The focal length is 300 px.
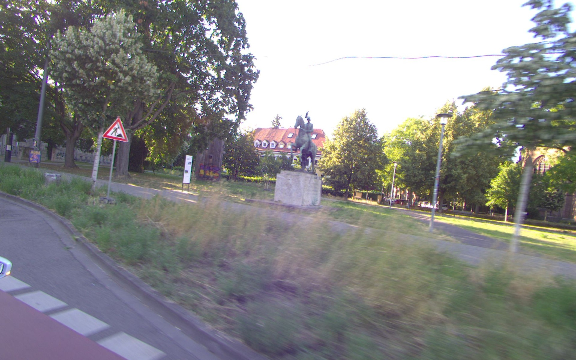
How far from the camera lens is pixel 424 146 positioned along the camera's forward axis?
3368 cm

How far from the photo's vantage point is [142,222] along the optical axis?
23.7 feet

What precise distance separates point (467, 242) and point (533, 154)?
21.0 feet

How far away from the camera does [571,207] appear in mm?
52670

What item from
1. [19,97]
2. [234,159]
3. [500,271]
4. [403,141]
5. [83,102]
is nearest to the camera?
[500,271]

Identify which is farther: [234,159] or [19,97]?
[234,159]

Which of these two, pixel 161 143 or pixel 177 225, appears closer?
pixel 177 225

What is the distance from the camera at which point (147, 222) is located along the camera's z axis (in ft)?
23.1

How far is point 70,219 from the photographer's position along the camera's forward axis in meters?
6.95

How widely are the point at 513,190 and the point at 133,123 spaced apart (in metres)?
37.9

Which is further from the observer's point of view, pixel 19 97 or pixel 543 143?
pixel 19 97

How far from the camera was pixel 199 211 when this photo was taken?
316 inches

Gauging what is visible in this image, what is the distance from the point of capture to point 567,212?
174 ft

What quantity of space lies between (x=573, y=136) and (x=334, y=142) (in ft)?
113

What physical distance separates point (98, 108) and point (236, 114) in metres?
11.6

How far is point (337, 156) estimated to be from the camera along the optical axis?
1546 inches

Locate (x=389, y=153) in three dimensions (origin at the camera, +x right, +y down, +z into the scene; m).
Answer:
(16.92, -5.60, 49.75)

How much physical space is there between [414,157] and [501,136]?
32.4 metres

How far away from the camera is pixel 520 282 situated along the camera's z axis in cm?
519

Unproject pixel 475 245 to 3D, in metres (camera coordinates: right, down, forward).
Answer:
(6.55, 1.94, 10.44)

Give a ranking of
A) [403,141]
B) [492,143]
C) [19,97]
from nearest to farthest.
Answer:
[492,143]
[19,97]
[403,141]

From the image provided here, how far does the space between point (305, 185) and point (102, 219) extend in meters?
10.4

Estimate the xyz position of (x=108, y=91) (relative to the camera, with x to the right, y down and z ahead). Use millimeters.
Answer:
(-6502, -3323, 10646)
